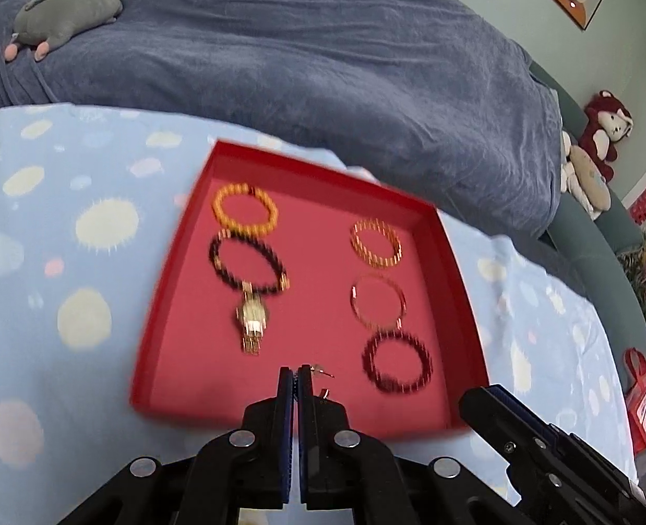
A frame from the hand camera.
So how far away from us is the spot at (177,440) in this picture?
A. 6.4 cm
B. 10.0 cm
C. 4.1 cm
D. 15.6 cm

D.

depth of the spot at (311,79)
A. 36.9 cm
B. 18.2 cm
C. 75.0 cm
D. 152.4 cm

C.

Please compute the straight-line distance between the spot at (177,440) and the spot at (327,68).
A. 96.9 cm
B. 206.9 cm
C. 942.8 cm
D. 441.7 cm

A.

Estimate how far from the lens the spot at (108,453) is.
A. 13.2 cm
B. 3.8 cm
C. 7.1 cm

A.

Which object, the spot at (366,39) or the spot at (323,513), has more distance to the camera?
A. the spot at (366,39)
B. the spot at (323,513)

A.

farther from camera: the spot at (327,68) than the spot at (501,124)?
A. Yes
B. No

B.

